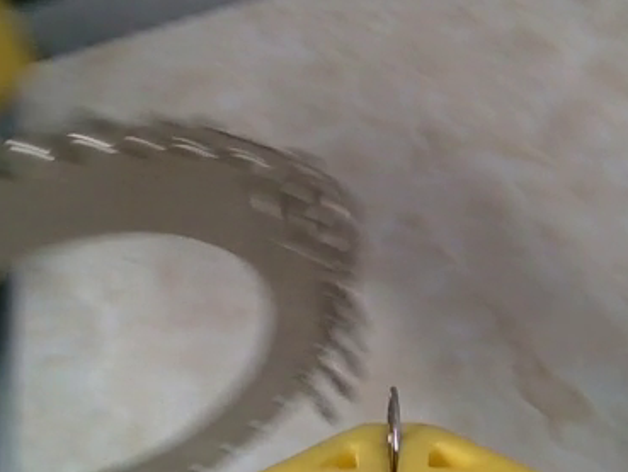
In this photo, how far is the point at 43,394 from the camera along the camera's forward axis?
0.41m

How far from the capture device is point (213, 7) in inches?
29.47

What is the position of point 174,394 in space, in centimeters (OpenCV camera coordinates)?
(-7.7, 8.9, 39.1)

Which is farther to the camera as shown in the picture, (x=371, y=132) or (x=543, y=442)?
(x=371, y=132)

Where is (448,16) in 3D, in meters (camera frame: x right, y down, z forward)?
(0.125, -0.203, 0.602)

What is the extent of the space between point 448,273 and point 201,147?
293 mm

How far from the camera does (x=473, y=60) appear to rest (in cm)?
55.0

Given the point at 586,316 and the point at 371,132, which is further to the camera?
the point at 371,132

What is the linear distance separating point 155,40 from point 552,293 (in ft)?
1.53

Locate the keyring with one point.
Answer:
(283, 261)

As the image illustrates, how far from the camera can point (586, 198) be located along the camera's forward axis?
1.393 ft

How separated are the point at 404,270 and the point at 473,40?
0.26 m

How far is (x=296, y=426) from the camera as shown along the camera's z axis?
0.36 meters

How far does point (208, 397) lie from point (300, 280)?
0.759 feet

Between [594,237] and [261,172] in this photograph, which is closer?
[261,172]

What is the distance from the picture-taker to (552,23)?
22.26 inches

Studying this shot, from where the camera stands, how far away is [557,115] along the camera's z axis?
484mm

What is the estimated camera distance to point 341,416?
1.183 feet
